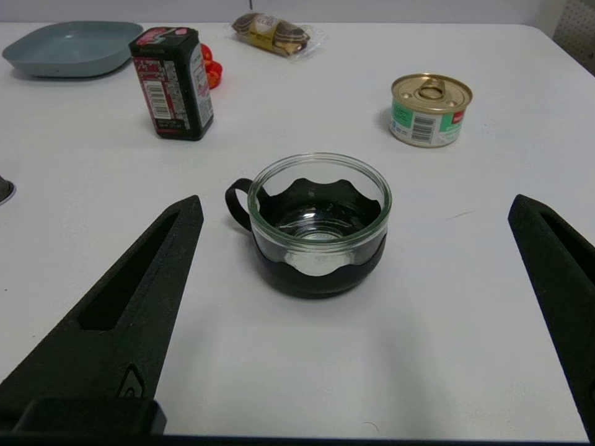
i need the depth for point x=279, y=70 It's 18.0 inches away.
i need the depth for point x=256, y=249 It's 8.6 inches away.
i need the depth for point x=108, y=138 It's 14.2 inches away.
